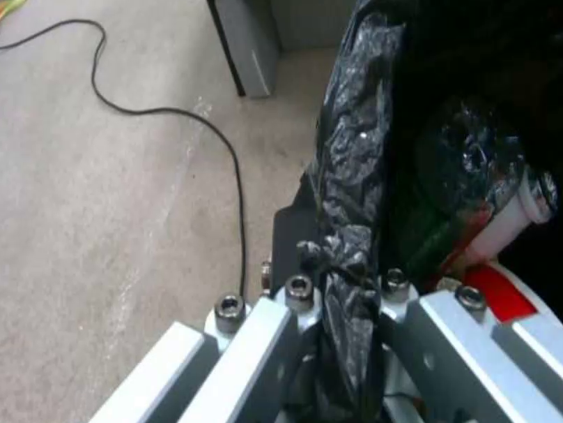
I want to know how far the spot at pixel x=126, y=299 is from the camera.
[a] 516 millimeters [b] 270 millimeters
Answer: [a] 516 millimeters
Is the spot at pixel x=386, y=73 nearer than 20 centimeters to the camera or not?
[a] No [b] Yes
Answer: [b] Yes
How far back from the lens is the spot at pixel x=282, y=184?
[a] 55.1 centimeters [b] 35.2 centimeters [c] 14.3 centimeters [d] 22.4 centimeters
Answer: [a] 55.1 centimeters
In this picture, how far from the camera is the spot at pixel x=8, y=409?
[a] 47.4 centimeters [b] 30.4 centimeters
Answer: [a] 47.4 centimeters
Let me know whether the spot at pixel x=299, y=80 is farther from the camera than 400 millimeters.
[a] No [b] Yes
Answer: [b] Yes
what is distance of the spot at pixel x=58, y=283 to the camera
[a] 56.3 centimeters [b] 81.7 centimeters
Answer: [a] 56.3 centimeters
